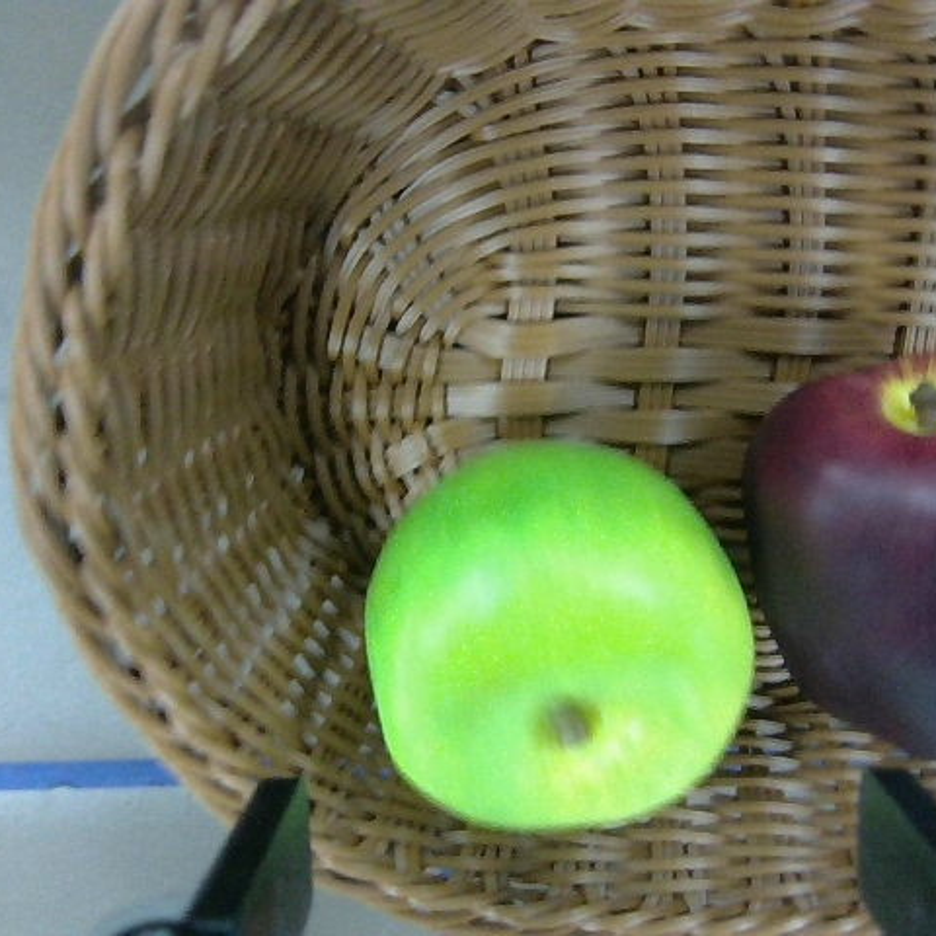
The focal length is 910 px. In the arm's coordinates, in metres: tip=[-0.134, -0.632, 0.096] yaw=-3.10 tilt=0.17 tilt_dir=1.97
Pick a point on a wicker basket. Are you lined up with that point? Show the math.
Wicker basket: at (361, 242)
Spot straight below the gripper: (567, 748)
Gap right in the picture ≈ -0.039 m
Gap up in the picture ≈ 0.094 m
Picture right, in the arm's axes = (cos(yaw), sin(yaw)) = (cos(-3.10), sin(-3.10)) = (-0.999, -0.042)
Picture up, in the arm's axes = (-sin(yaw), cos(yaw)) = (0.042, -0.999)
Move = gap right × picture right + gap up × picture up = -0.039 × (-0.999, -0.042) + 0.094 × (0.042, -0.999) = (0.043, -0.092) m
Goal = tip + move = (-0.134, -0.632) + (0.043, -0.092) = (-0.091, -0.724) m
Length of the move = √(0.043² + (-0.092)²) = 0.102 m
Lined up (within 0.02 m)? 0.102 ≥ 0.02, so no
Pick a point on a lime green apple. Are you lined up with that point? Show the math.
Lime green apple: at (560, 634)
Spot straight below the gripper: (567, 748)
Gap right in the picture ≈ -0.002 m
Gap up in the picture ≈ 0.024 m
Picture right, in the arm's axes = (cos(yaw), sin(yaw)) = (cos(-3.10), sin(-3.10)) = (-0.999, -0.042)
Picture up, in the arm's axes = (-sin(yaw), cos(yaw)) = (0.042, -0.999)
Move = gap right × picture right + gap up × picture up = -0.002 × (-0.999, -0.042) + 0.024 × (0.042, -0.999) = (0.003, -0.024) m
Goal = tip + move = (-0.134, -0.632) + (0.003, -0.024) = (-0.131, -0.656) m
Length of the move = √(0.003² + (-0.024)²) = 0.024 m
Lined up (within 0.02 m)? 0.024 ≥ 0.02, so no
